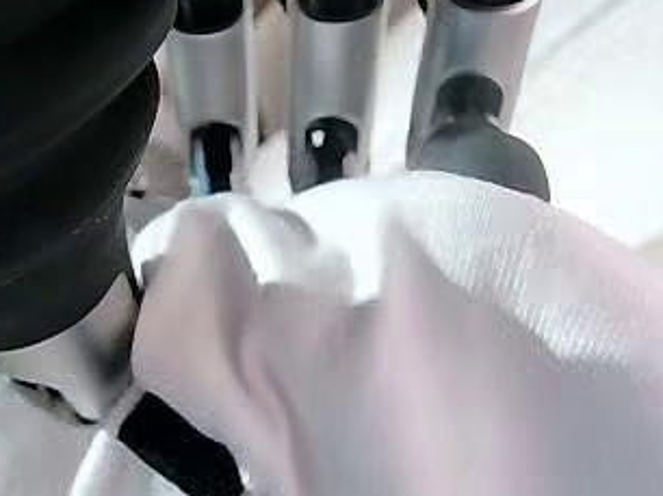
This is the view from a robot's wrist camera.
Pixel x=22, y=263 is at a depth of 6 centimetres.
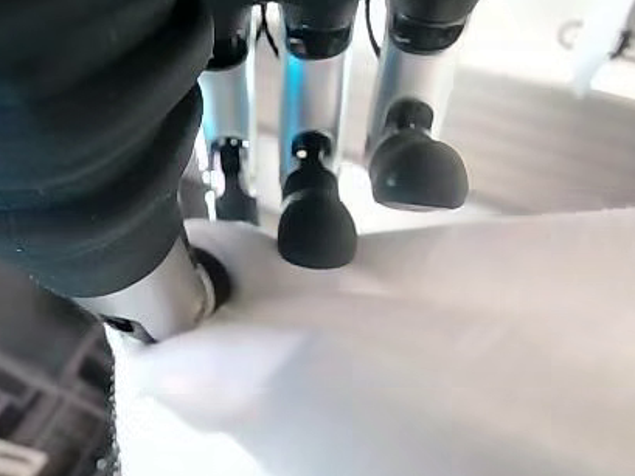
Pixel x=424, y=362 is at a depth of 10 centimetres.
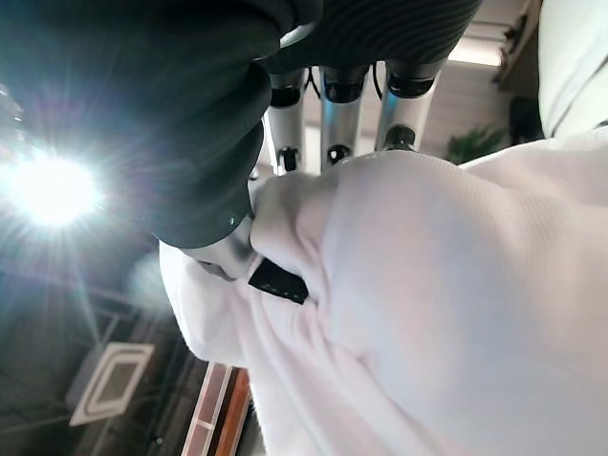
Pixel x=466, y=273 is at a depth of 7 centimetres.
